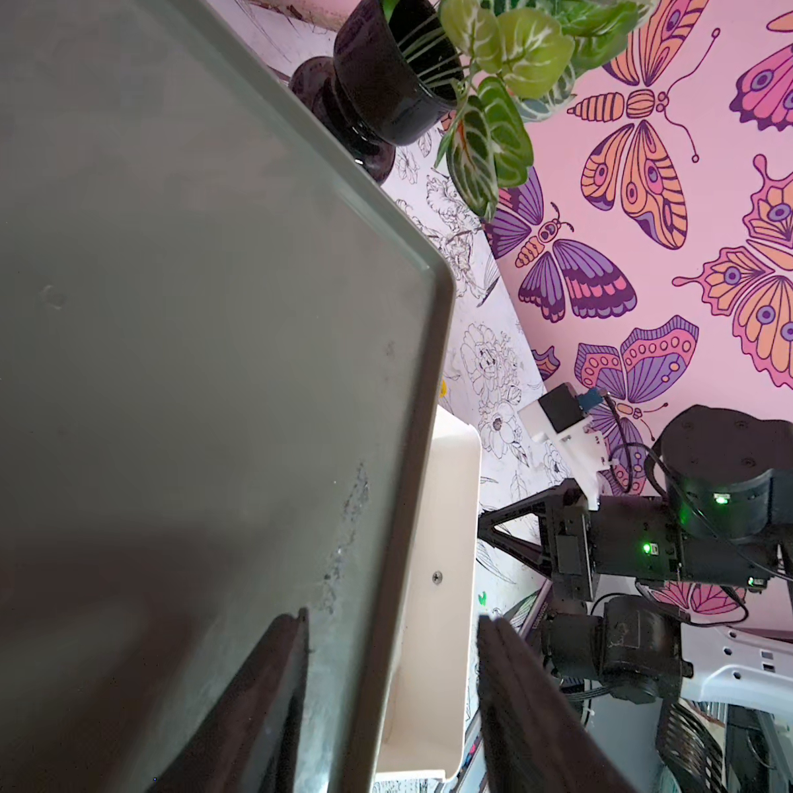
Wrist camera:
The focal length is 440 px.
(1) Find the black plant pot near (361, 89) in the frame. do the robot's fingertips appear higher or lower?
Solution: lower
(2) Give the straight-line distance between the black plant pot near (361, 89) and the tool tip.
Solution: 33.8 centimetres
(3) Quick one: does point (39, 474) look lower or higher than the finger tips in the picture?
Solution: higher
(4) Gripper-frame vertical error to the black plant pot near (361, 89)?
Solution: up: 12.4 centimetres
